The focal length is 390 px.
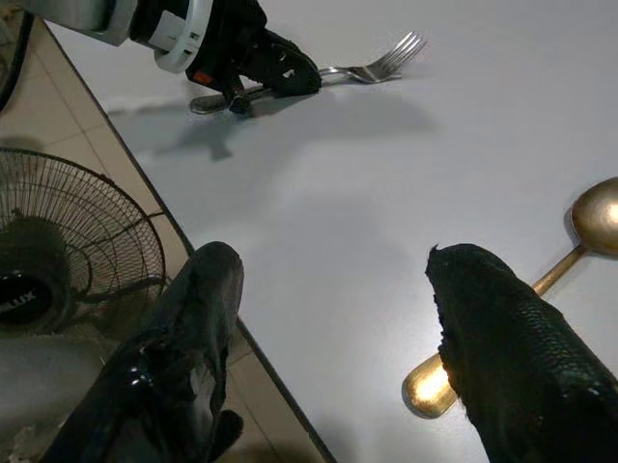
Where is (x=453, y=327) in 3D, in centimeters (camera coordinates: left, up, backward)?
(-2.9, -2.1, -8.1)

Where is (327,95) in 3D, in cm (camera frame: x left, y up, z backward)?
(-1.5, 11.8, -34.5)

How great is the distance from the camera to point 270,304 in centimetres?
24.3

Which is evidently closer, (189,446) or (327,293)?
(189,446)

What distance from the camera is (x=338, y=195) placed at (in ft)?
0.945

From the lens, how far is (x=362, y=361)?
0.222 meters

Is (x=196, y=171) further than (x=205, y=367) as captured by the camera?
Yes

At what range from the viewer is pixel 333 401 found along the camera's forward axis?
0.210 m

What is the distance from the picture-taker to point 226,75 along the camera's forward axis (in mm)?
290

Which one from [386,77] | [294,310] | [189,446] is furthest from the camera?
[386,77]

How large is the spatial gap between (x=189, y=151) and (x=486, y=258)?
0.283m

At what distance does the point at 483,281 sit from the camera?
0.075 m

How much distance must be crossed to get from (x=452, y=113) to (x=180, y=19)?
0.219m

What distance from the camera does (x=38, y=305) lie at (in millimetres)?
581

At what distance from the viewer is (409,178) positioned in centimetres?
29.1

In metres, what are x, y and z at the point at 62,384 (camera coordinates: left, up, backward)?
(0.182, -0.114, -0.284)

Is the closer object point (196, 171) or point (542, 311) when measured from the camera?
point (542, 311)

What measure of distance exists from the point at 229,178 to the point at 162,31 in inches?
4.22

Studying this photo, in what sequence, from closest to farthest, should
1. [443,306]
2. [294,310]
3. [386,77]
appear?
1. [443,306]
2. [294,310]
3. [386,77]

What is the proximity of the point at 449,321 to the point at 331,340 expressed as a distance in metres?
0.154

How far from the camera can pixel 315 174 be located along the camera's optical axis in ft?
0.983

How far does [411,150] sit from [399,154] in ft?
0.034

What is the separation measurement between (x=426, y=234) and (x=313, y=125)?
0.438 feet
